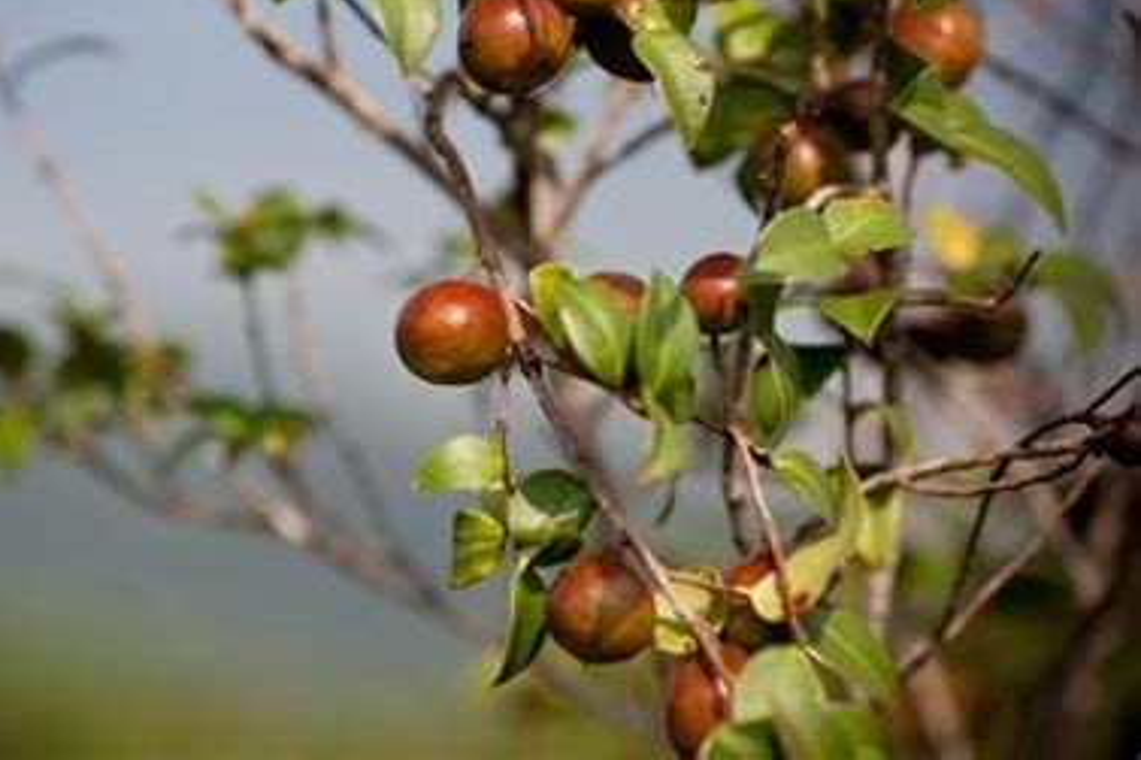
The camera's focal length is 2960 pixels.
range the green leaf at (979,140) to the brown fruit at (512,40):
18.8 cm
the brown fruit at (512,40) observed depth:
85.5 cm
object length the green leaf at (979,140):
6.4 cm
